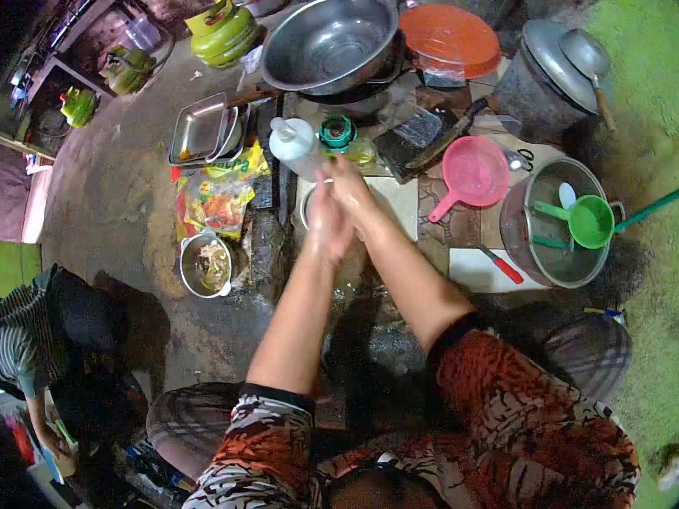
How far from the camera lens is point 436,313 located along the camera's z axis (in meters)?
0.326

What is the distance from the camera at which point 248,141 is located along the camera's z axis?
69.0 centimetres

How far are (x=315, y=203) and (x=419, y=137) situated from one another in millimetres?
461

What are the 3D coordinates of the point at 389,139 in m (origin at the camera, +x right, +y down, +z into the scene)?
(0.140, -0.335, 0.699)

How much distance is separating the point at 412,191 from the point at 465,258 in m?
0.268

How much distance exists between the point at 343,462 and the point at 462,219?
2.269 ft

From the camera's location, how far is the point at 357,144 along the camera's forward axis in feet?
2.358

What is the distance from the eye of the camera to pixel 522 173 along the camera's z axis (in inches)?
25.32

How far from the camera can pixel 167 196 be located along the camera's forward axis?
2.465 ft

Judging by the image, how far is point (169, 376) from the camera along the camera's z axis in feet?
2.436

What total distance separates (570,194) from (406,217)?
50.0 cm

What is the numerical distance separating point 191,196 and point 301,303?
1.948ft

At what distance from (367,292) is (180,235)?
0.629 meters

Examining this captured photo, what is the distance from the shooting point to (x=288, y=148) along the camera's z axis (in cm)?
53.2

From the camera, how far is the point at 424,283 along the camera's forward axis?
1.110 feet

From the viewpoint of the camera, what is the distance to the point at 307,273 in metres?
0.375

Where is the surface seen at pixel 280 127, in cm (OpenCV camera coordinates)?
(-12.5, -25.8, 48.0)

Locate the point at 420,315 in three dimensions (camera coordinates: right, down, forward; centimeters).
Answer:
(10.8, 8.4, 33.8)
